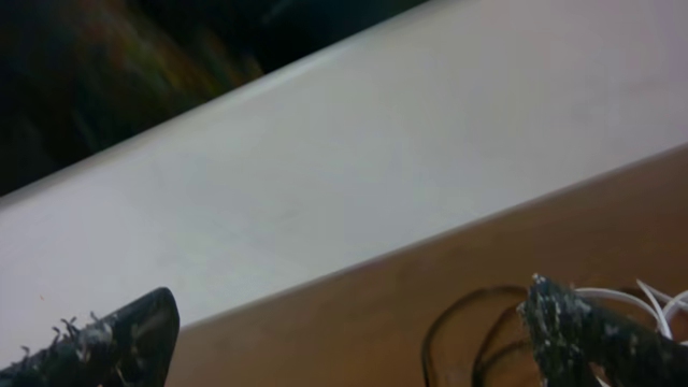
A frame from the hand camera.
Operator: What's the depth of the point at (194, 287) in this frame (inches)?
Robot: 26.3 in
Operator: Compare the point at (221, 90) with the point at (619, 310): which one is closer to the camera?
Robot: The point at (619, 310)
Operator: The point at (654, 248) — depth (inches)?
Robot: 16.2 in
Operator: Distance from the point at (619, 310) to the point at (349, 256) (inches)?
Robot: 15.8 in
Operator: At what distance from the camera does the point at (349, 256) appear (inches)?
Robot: 25.5 in
